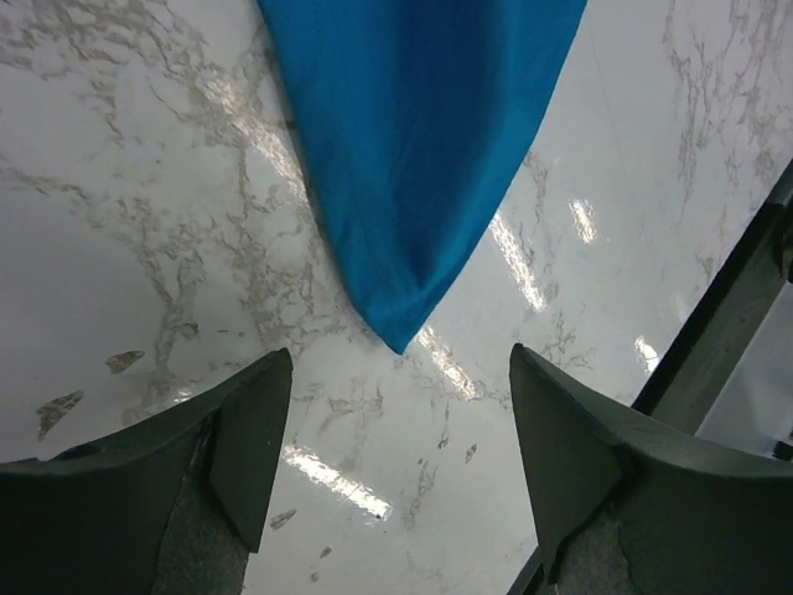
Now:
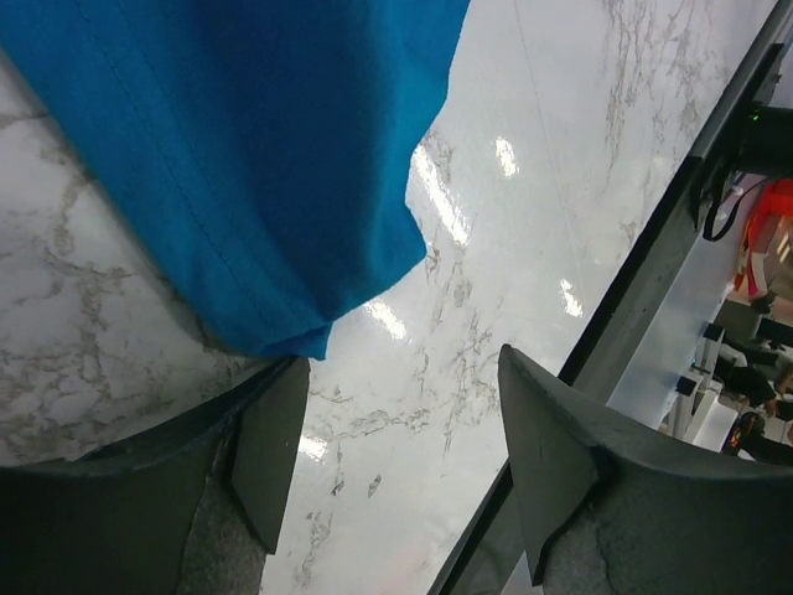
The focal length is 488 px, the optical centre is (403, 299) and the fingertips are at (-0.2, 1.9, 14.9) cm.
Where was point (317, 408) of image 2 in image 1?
[435, 363]
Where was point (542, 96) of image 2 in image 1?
[619, 135]
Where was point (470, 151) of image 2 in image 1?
[560, 174]
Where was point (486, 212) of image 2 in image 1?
[573, 226]
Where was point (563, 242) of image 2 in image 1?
[640, 264]
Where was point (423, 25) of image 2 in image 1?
[529, 78]
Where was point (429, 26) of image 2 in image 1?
[533, 79]
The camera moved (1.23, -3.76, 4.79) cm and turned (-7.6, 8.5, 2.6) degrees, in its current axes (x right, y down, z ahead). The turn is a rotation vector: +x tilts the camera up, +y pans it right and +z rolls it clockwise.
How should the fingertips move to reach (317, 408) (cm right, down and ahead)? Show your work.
Same point in image 1: (435, 363)
Lens distortion: small
With the camera's turn undone = (435, 363) rotated by (7.6, -8.5, -2.6) degrees = (364, 298)
Parallax in y = 298 − 408 = -110 px
Pixels from centre = 298 − 299 = -1 px
Depth = (focal length × move down − pixels from centre × move ahead) ÷ parallax = (488 × (-3.76) − (-1) × 4.79) ÷ (-110) = (-1834.88 − (-4.79)) ÷ (-110) = -1830.09 ÷ (-110) = 16.6 cm
Right of the camera = (x − centre x) × depth ÷ focal length = (317 − 403) × 16.6 ÷ 488 = -2.9 cm
Down from the camera = (y − centre y) × depth ÷ focal length = (408 − 299) × 16.6 ÷ 488 = 3.7 cm
Offset = (right, down, depth) − fingertips = (-2.9, 3.7, 16.6) − (-0.2, 1.9, 14.9) = (-2.7, 1.8, 1.7) cm
Would the fingertips close on that exact spot? no
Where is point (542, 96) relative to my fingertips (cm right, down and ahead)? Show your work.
Same point in image 1: (619, 135)
Lens distortion: small
With the camera's turn undone = (619, 135) rotated by (7.6, -8.5, -2.6) degrees = (537, 62)
Parallax in y = 62 − 96 = -34 px
Pixels from centre = 62 − 299 = -237 px
Depth = (focal length × move down − pixels from centre × move ahead) ÷ parallax = (488 × (-3.76) − (-237) × 4.79) ÷ (-34) = (-1834.88 − (-1135.23)) ÷ (-34) = -699.65 ÷ (-34) = 20.6 cm
Right of the camera = (x − centre x) × depth ÷ focal length = (542 − 403) × 20.6 ÷ 488 = 5.9 cm
Down from the camera = (y − centre y) × depth ÷ focal length = (96 − 299) × 20.6 ÷ 488 = -8.6 cm
Offset = (right, down, depth) − fingertips = (5.9, -8.6, 20.6) − (-0.2, 1.9, 14.9) = (6.1, -10.5, 5.7) cm
Would the fingertips close on that exact spot? no
